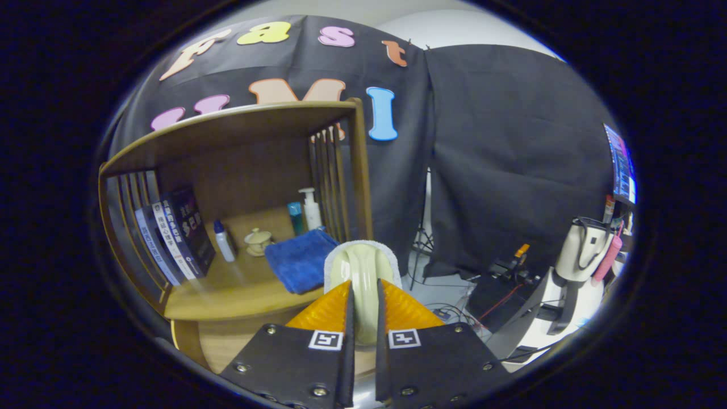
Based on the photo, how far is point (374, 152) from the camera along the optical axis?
781 millimetres

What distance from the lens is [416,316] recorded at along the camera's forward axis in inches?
3.26

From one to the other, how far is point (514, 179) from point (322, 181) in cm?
91.7

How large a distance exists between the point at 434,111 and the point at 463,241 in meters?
0.981

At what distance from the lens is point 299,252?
38.9 centimetres

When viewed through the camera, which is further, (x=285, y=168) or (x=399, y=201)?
(x=399, y=201)

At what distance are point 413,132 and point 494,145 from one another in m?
0.447

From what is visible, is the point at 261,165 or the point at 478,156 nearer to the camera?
the point at 261,165

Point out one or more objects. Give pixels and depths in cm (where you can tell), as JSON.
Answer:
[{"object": "pump bottle", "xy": [311, 207], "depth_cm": 53.2}, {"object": "small white bottle", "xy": [224, 242], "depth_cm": 40.7}, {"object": "monitor", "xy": [622, 164]}, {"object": "folded blue towel", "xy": [301, 258], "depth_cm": 36.6}, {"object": "small lidded cup", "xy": [258, 239], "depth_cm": 44.8}, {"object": "shelf roof", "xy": [238, 122], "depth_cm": 24.2}]

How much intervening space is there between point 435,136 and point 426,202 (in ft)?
1.649

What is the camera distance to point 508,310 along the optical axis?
1.953ft

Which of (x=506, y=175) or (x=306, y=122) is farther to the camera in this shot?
(x=506, y=175)

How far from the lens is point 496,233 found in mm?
903

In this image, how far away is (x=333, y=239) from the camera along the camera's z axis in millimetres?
440

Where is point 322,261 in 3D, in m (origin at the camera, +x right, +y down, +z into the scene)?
(-0.095, 0.115, 0.363)

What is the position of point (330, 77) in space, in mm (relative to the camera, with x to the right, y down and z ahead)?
(-148, -607, 531)

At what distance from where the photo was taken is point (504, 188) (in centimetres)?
77.8

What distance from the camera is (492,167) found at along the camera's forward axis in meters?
0.797
